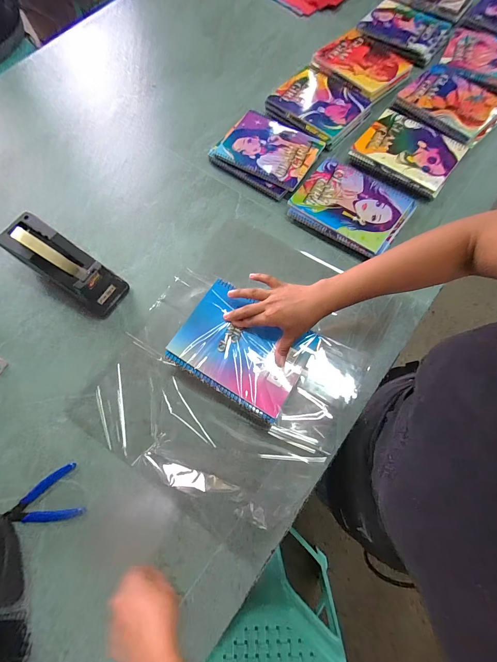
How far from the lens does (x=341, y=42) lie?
77.5 centimetres

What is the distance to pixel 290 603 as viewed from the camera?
62.6cm

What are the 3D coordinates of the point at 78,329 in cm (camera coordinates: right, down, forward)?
(-31.3, -0.3, 53.8)

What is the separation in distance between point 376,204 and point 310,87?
362mm

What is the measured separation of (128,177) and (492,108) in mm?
877

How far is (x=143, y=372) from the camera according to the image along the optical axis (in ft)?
1.680

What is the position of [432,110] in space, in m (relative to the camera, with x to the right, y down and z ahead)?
(0.433, -0.518, 0.687)

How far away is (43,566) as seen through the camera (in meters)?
0.415

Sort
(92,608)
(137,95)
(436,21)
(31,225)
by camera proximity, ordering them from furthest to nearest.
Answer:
(436,21)
(137,95)
(31,225)
(92,608)

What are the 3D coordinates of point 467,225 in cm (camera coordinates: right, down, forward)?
(26.6, -12.8, 35.5)

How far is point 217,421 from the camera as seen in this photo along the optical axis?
0.478 m

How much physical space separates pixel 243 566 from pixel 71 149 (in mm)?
922

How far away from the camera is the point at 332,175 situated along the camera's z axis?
2.005ft

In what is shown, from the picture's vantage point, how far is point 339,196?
0.594 m

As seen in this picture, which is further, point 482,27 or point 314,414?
point 482,27

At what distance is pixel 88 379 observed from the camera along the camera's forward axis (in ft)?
1.667

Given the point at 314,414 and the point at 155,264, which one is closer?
the point at 314,414

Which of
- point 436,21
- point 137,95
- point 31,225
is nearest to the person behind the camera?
point 31,225

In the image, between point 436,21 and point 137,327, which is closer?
point 137,327

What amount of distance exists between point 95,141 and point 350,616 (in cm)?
176.0

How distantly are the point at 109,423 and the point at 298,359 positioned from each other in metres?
0.324

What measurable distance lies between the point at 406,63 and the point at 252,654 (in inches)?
55.17

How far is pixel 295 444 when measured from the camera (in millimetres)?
467
